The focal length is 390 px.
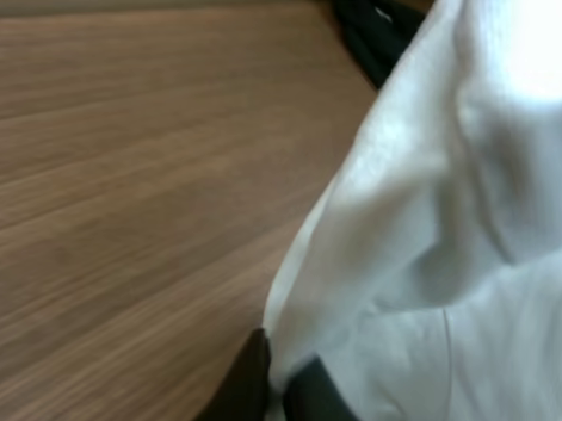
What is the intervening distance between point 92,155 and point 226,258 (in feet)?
0.324

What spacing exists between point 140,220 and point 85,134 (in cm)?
6.9

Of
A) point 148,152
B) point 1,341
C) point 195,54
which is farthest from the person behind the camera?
point 195,54

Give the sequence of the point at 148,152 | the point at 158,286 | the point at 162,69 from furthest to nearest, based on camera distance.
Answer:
1. the point at 162,69
2. the point at 148,152
3. the point at 158,286

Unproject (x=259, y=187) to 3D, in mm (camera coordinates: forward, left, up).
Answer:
(253, 14, 15)

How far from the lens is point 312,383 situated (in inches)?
2.61

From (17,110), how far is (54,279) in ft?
0.375

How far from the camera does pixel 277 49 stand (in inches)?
14.50

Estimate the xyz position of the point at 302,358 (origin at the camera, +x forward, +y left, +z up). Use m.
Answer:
(0.076, -0.004, -0.029)

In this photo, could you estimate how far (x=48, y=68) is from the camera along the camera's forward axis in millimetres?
252

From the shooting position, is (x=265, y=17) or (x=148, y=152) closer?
(x=148, y=152)

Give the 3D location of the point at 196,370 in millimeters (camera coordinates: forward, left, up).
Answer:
(174, 38, -72)

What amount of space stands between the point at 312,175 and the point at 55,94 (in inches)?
6.87

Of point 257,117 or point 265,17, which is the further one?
point 265,17

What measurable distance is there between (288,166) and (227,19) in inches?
7.36

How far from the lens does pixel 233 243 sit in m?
0.221

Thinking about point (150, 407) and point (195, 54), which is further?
point (195, 54)

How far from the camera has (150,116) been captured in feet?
0.848

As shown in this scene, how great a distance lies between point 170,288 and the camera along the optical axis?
19.2 centimetres

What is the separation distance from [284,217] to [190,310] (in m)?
0.085

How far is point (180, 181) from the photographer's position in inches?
9.22

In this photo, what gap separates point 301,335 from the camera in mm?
89

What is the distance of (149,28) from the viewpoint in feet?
1.043
